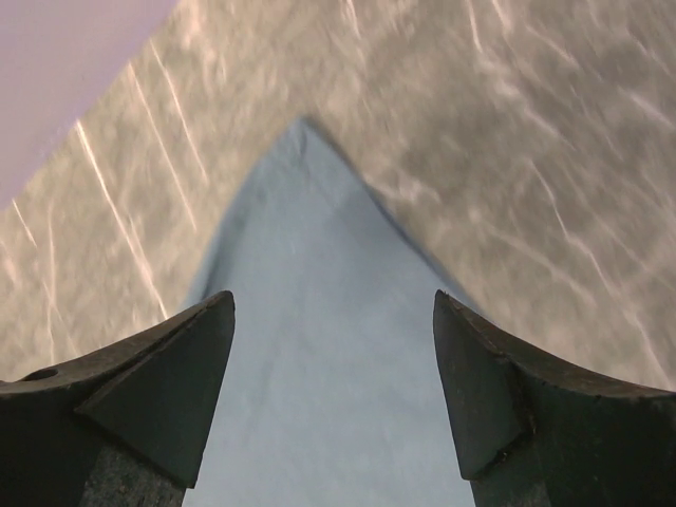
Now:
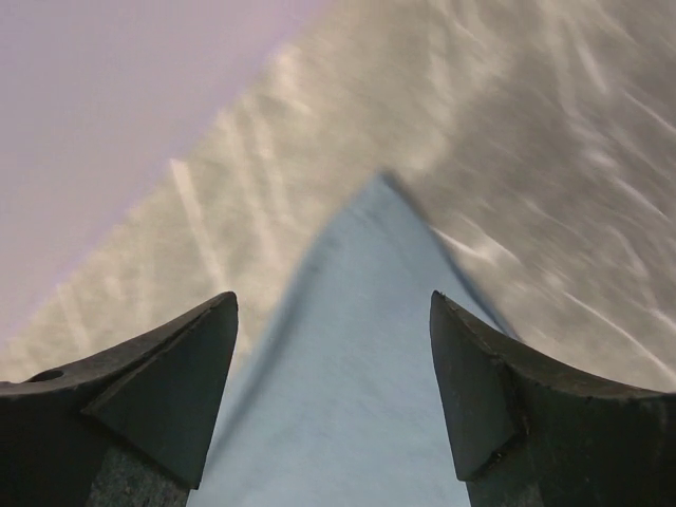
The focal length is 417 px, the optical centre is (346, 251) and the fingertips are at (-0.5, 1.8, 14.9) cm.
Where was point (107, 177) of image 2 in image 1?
out of view
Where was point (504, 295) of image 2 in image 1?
[428, 234]
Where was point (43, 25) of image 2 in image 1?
out of view
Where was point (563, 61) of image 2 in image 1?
out of view
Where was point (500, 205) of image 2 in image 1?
[418, 144]
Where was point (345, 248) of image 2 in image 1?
[273, 201]
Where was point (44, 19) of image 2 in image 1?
out of view
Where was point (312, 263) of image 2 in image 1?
[237, 218]
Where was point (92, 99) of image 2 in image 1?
out of view
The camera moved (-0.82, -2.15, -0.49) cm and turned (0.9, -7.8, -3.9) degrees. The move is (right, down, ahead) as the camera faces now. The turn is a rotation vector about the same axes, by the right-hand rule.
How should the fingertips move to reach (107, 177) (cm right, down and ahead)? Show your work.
Same point in image 1: out of view, so can't triangulate
Depth by eye ≈ 26.0 cm
Right of the camera ≈ -15.1 cm
Down from the camera ≈ -4.6 cm
Offset = (right, down, depth) - fingertips = (-15.1, -4.6, 26.0) - (-0.5, 1.8, 14.9) = (-14.6, -6.4, 11.1) cm
If I closed now, would that point be between the fingertips? no
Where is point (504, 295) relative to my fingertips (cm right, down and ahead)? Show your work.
Same point in image 1: (428, 234)
Lens distortion: small
Corrected for the turn = (428, 234) rotated by (-0.9, 7.8, 3.9) degrees = (490, 248)
Parallax in y = 248 - 295 = -47 px
Pixels from centre = 248 - 251 = -3 px
Depth = (focal length × move down - pixels from centre × move ahead) / parallax = (417 × (-2.15) - (-3) × (-0.49)) / (-47) = (-896.55 - 1.47) / (-47) = -898.02 / (-47) = 19.1 cm
Right of the camera = (x - centre x) × depth / focal length = (504 - 346) × 19.1 / 417 = 7.2 cm
Down from the camera = (y - centre y) × depth / focal length = (295 - 251) × 19.1 / 417 = 2.0 cm
Offset = (right, down, depth) - fingertips = (7.2, 2.0, 19.1) - (-0.5, 1.8, 14.9) = (7.7, 0.2, 4.2) cm
If I closed now, would that point be between the fingertips? no
